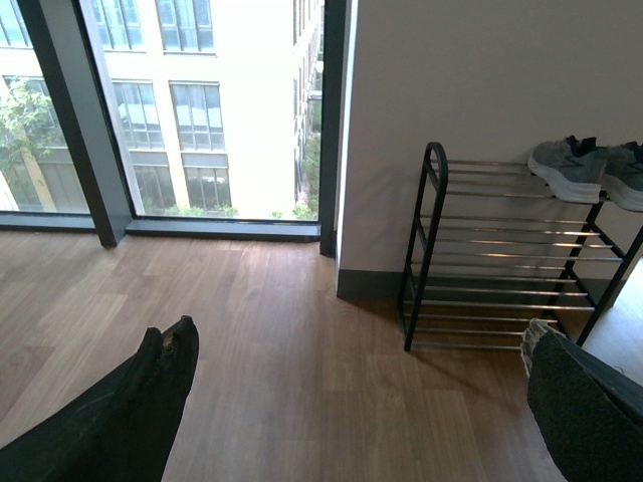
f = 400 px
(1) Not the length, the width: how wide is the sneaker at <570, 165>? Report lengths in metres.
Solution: Maybe 0.142 m.
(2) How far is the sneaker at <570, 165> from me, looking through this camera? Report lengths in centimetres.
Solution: Its depth is about 72.3 cm.
